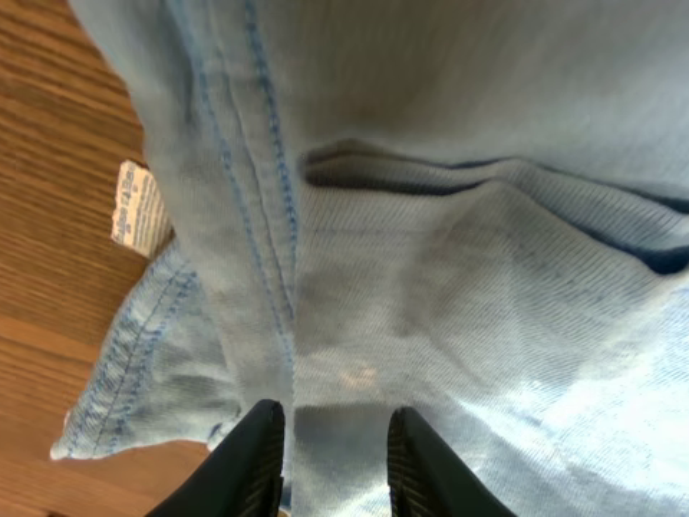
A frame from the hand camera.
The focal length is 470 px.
How far into the scene is pixel x=435, y=364, counting from the camera?
11.8 centimeters
How far is pixel x=606, y=175 from me, looking through this camera?
8.8 centimeters
Next: pixel x=570, y=124 or pixel x=20, y=147, which is closer to the camera?
pixel x=570, y=124
Depth of pixel x=50, y=69 from the viewer?
9.4 centimeters
Along the viewing direction, how far away is pixel x=307, y=112?
8.9 centimeters
For this image, is pixel x=116, y=346 less than 18 centimeters away from the camera? Reply YES or NO.
YES
